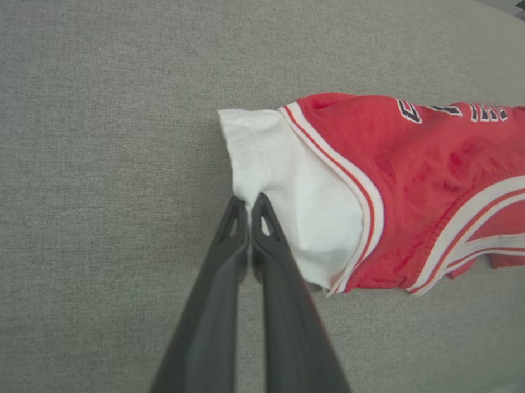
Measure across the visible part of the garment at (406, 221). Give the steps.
Real size ~ 14.6 cm
Edge pixels: (405, 289), (408, 101)
Size in pixels = sqrt((408 - 405)**2 + (289 - 101)**2) = 188 px
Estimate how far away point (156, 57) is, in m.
0.19
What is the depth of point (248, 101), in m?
0.20
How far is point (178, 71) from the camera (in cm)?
19.4
